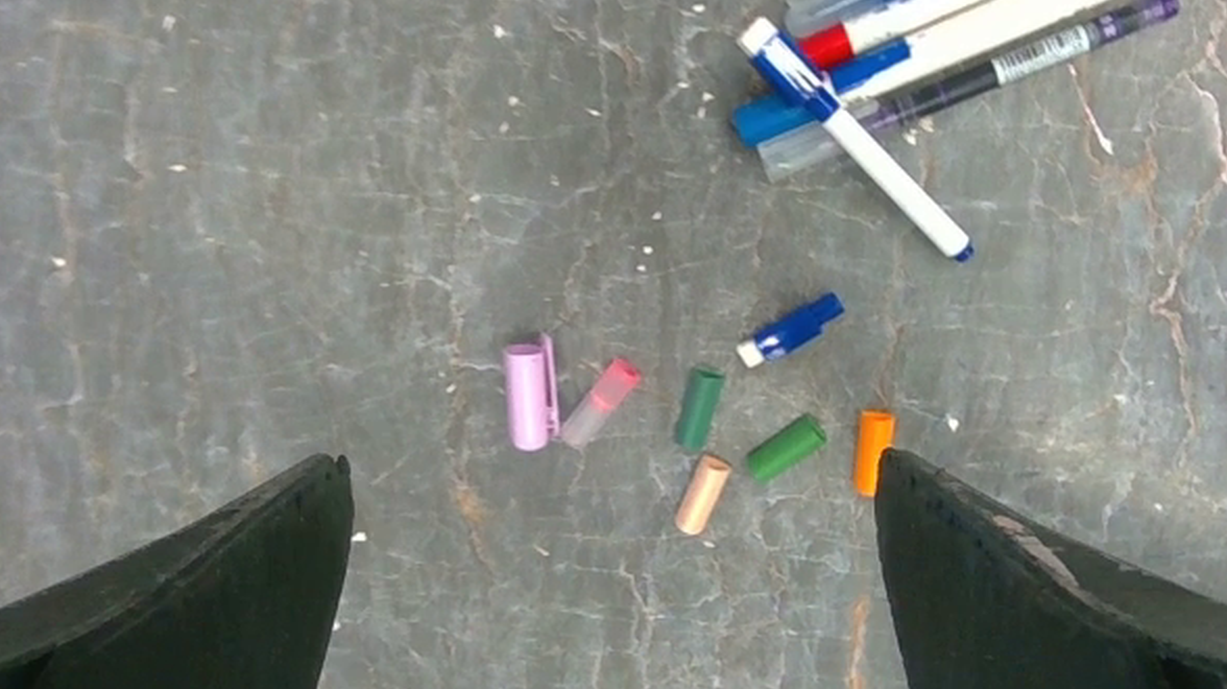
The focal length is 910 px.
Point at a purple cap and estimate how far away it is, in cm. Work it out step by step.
Pixel: (531, 374)
Endpoints: (526, 342), (536, 450)
Size in pixels = sqrt((536 - 526)^2 + (450 - 342)^2) = 108 px
Actual size ≈ 4.3 cm
Distance = focal length * actual size / size in pixels = 910 * 4.3 / 108 = 36.2 cm
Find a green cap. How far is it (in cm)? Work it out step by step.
Pixel: (708, 381)
Endpoints: (685, 450), (710, 368)
Size in pixels = sqrt((710 - 685)^2 + (450 - 368)^2) = 86 px
Actual size ≈ 3.4 cm
Distance = focal length * actual size / size in pixels = 910 * 3.4 / 86 = 36.0 cm
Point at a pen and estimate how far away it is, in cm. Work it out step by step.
Pixel: (771, 51)
Endpoints: (748, 27), (963, 260)
Size in pixels = sqrt((963 - 748)^2 + (260 - 27)^2) = 317 px
Actual size ≈ 11.0 cm
Distance = focal length * actual size / size in pixels = 910 * 11.0 / 317 = 31.6 cm
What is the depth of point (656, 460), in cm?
36.6
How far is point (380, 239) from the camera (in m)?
0.371
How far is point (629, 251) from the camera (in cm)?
35.0
